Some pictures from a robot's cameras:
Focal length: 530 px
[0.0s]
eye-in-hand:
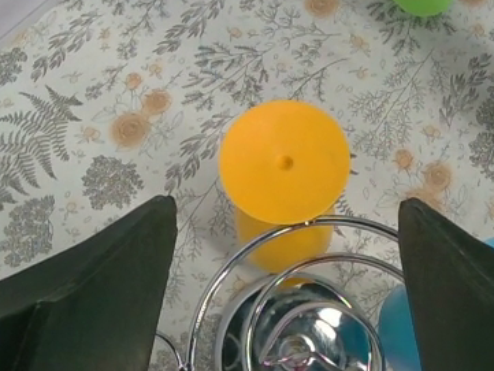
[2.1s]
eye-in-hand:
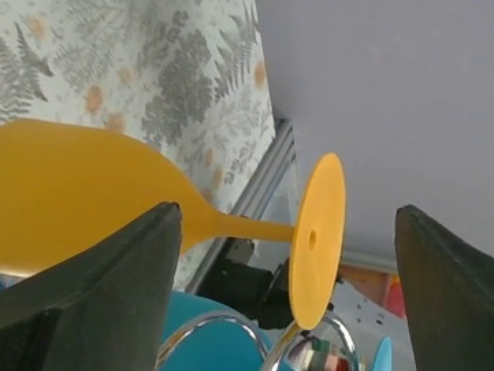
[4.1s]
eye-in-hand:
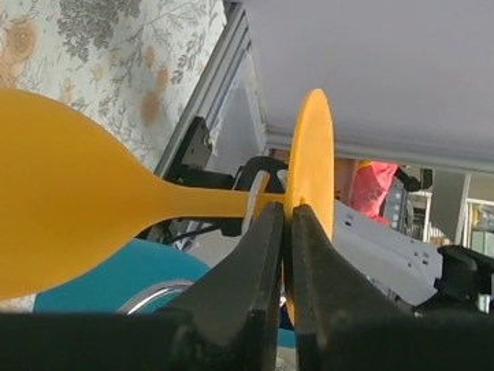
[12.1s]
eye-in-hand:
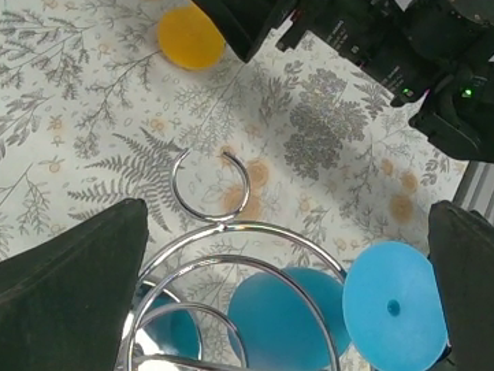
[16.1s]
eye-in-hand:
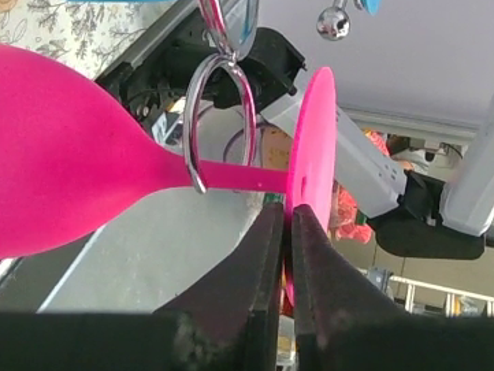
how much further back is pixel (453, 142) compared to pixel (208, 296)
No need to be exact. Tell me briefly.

By about 82 centimetres.

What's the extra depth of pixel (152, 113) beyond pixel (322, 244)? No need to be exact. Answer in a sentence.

Pixel (152, 113) sits 49 centimetres further back.

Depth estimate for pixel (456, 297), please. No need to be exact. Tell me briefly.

About 430 centimetres.

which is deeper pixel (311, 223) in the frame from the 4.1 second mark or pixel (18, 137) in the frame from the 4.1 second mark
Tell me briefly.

Probably pixel (18, 137) in the frame from the 4.1 second mark.

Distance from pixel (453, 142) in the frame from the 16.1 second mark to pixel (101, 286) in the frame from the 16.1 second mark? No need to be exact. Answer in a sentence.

It's about 63 centimetres.

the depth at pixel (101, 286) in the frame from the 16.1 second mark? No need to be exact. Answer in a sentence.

That's 59 centimetres.

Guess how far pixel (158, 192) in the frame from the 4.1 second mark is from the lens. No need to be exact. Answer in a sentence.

The depth is 18 centimetres.

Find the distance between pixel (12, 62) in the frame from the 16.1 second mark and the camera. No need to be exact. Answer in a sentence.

The camera is 18 centimetres from pixel (12, 62) in the frame from the 16.1 second mark.

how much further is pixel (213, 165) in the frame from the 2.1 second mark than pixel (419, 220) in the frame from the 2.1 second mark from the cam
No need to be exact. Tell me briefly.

54 centimetres, approximately.

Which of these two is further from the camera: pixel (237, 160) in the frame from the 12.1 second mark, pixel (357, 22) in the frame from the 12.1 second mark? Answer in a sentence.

The more distant is pixel (237, 160) in the frame from the 12.1 second mark.

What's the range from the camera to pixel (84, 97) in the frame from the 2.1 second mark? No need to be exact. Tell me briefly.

Looks like 44 centimetres.

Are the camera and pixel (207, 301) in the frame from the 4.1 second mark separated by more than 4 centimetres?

yes

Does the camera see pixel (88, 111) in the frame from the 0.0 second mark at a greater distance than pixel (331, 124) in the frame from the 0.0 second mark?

yes

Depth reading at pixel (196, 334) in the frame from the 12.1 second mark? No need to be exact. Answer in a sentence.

It's about 51 centimetres away.

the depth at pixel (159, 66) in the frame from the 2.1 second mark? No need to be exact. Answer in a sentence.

That's 53 centimetres.

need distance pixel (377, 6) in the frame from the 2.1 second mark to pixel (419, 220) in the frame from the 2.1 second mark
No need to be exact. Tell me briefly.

Close to 65 centimetres.

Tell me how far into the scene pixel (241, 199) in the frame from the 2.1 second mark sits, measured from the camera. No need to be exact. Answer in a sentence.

I'd estimate 77 centimetres.

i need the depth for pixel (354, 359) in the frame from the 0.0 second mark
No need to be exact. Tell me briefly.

Somewhere near 48 centimetres.

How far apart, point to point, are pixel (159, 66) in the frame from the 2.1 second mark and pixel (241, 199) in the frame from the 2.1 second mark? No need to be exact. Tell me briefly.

About 29 centimetres.

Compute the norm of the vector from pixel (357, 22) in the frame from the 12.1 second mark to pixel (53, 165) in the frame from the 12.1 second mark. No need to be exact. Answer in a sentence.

My estimate is 30 centimetres.

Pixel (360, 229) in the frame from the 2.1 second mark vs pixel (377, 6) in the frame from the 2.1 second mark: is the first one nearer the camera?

no

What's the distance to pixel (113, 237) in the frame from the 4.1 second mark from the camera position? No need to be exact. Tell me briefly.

Around 18 centimetres.

